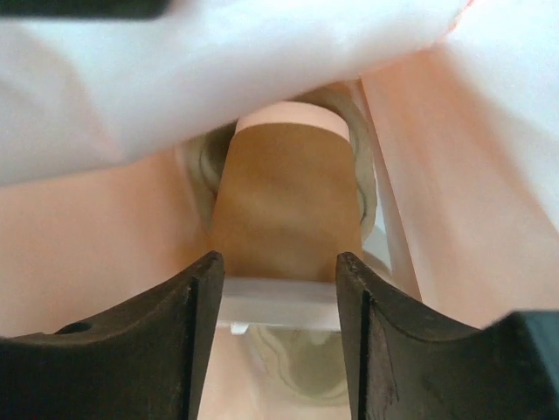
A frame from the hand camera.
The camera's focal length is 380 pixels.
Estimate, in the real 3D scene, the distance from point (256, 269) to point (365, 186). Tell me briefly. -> Straight-line distance, point (256, 269) to point (365, 186): 92 mm.
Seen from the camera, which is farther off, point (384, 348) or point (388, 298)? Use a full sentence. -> In terms of distance to the camera, between point (384, 348) and point (388, 298) the larger belongs to point (388, 298).
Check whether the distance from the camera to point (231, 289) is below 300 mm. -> Yes
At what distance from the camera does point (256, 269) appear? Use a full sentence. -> The range from the camera to point (256, 269) is 152 mm.
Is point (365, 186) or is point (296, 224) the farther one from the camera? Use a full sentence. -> Out of point (365, 186) and point (296, 224), the one further from the camera is point (365, 186).
